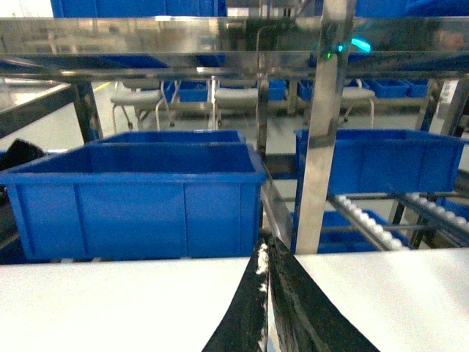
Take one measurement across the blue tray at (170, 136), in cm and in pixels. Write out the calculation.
Real size ≈ 48.0 cm
Edges: (111, 136), (245, 136)
Size in pixels = 245 - 111 = 134 px
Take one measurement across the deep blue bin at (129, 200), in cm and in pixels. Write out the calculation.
Real size ≈ 44.1 cm
Edges: (10, 202), (259, 199)
Size in pixels = √((259 - 10)² + (202 - 199)²) = 249 px
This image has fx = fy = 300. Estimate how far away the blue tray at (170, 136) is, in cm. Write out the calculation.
Distance from the camera = focal length · real size / size in pixels = 300 · 48.0 / 134 = 107.5 cm
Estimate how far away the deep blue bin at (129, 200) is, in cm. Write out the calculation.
Distance from the camera = focal length · real size / size in pixels = 300 · 44.1 / 249 = 53.1 cm
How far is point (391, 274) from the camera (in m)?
0.458
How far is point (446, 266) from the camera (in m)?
0.473
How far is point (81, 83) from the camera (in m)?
1.021
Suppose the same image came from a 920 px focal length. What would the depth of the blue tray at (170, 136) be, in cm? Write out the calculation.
Distance from the camera = focal length · real size / size in pixels = 920 · 48.0 / 134 = 329.6 cm
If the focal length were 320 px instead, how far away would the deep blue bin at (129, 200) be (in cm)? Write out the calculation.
Distance from the camera = focal length · real size / size in pixels = 320 · 44.1 / 249 = 56.7 cm
